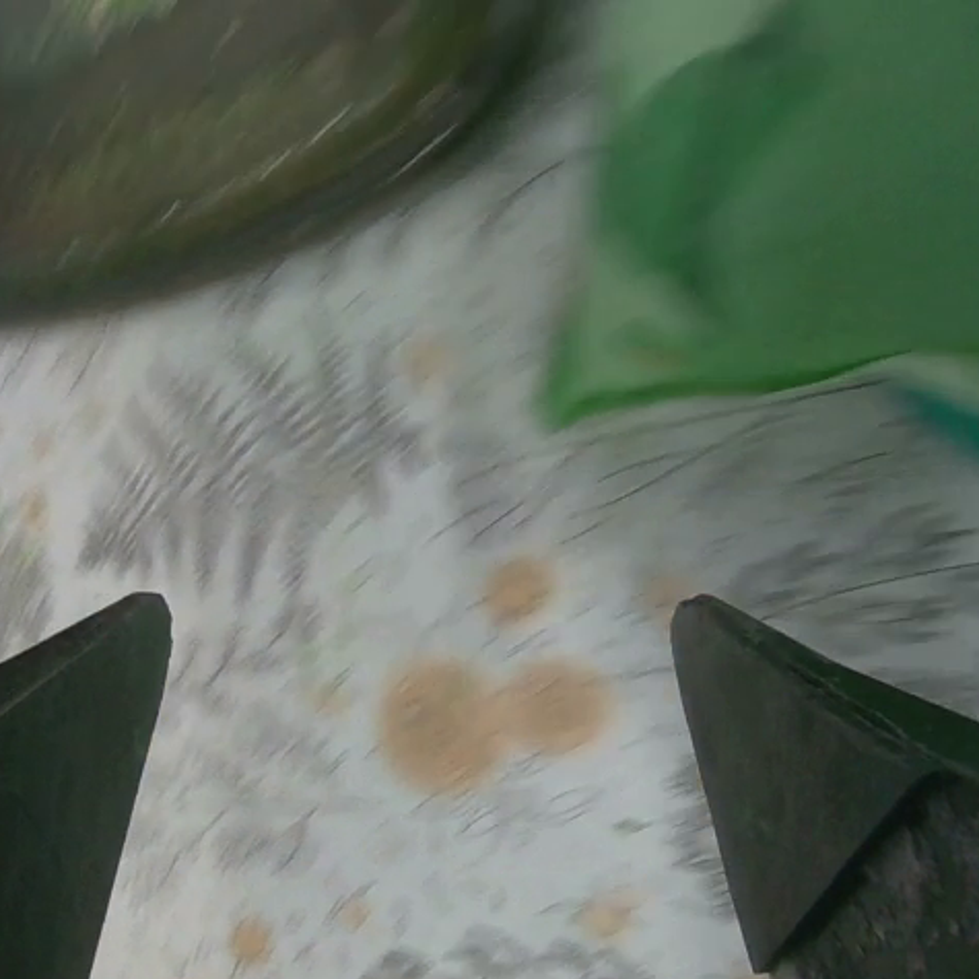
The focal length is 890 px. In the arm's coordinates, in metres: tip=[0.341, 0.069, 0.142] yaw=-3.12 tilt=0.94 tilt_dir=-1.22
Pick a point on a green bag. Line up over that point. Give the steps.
Green bag: pixel (868, 149)
Spot straight below the gripper: (605, 559)
Error right in the image ~ 0.071 m
Error up in the image ~ 0.093 m
Image right, in the arm's axes = (cos(yaw), sin(yaw)) = (cos(-3.12), sin(-3.12)) = (-1.000, -0.022)
Image up, in the arm's axes = (-sin(yaw), cos(yaw)) = (0.022, -1.000)
Move = error right * image right + error up * image up = 0.071 * (-1.000, -0.022) + 0.093 * (0.022, -1.000) = (-0.069, -0.095) m
Target = tip + move = (0.341, 0.069) + (-0.069, -0.095) = (0.272, -0.026) m
Distance to move = sqrt((-0.069)**2 + (-0.095)**2) = 0.117 m
Lined up before moving (within 0.02 m)? 0.117 >= 0.02, so no
